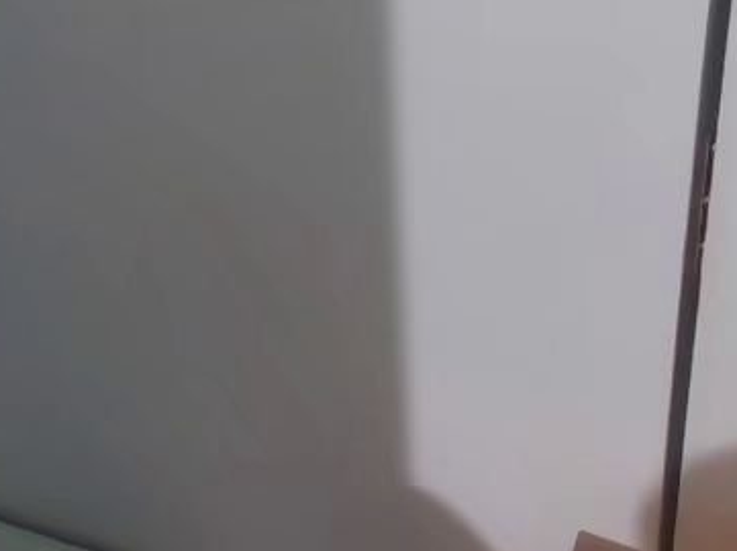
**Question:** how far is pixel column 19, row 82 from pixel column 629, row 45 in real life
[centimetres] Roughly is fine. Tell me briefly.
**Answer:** Somewhere around 21 centimeters.

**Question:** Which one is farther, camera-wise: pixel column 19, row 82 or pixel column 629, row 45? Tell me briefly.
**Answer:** It would be pixel column 19, row 82.

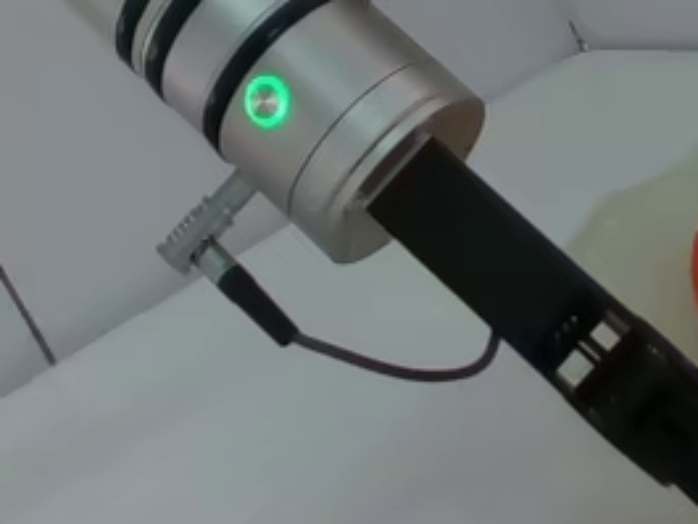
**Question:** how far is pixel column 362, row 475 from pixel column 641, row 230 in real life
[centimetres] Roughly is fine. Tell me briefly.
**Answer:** Somewhere around 15 centimeters.

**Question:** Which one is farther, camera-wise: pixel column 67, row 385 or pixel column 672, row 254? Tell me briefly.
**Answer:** It would be pixel column 67, row 385.

